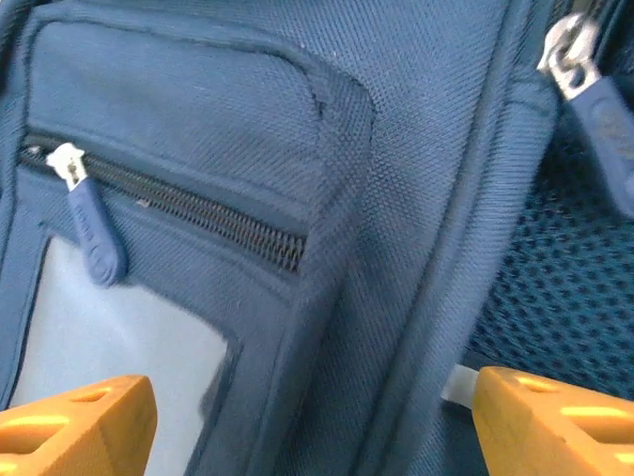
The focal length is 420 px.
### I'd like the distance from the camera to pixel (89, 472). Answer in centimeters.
6.8 cm.

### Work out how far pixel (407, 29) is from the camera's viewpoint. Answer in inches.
3.6 in.

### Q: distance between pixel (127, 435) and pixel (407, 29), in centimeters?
10.2 cm.

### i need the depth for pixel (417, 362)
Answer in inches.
3.5 in.

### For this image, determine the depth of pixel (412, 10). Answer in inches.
3.5 in.

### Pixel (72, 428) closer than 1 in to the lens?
No.

